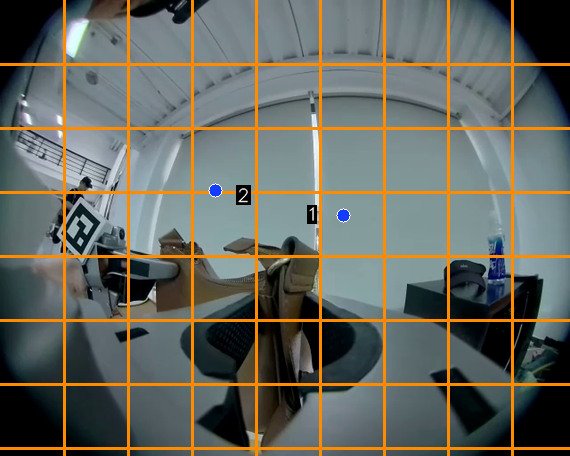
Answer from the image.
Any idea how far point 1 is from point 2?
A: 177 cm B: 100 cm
B
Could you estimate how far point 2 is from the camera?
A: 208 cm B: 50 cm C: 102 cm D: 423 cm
C
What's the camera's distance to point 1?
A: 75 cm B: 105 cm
A
